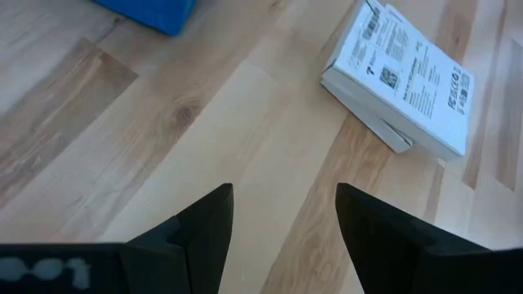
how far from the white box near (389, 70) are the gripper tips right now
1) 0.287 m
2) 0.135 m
2)
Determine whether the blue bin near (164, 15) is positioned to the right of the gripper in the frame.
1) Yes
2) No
2)
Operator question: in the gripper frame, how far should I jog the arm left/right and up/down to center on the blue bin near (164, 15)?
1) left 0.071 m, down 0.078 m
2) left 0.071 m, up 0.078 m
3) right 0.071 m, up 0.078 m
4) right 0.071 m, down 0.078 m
2)
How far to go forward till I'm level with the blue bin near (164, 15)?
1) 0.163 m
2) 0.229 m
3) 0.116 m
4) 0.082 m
4)
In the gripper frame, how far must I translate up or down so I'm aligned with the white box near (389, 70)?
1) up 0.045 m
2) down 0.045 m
1)
